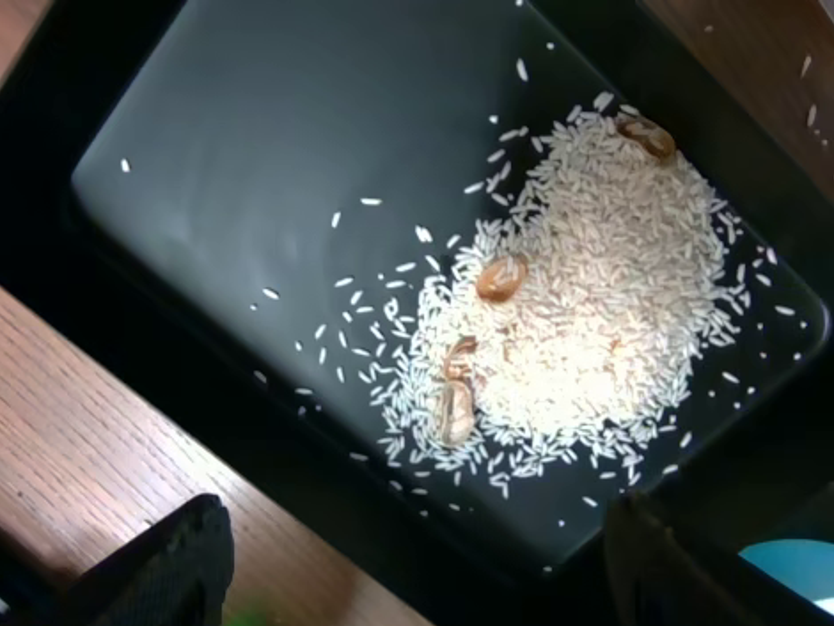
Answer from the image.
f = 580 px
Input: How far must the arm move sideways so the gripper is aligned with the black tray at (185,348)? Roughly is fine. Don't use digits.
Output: left nine centimetres
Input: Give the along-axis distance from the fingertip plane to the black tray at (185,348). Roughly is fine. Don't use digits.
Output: twelve centimetres
